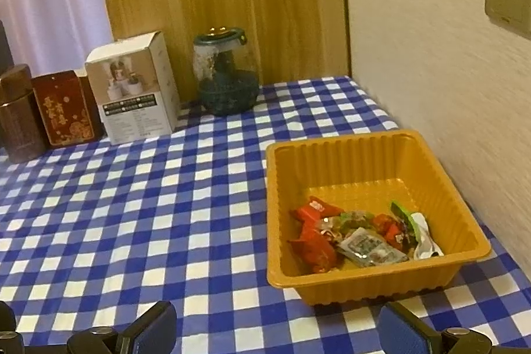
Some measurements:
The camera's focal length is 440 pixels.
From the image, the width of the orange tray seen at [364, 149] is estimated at 213 mm.
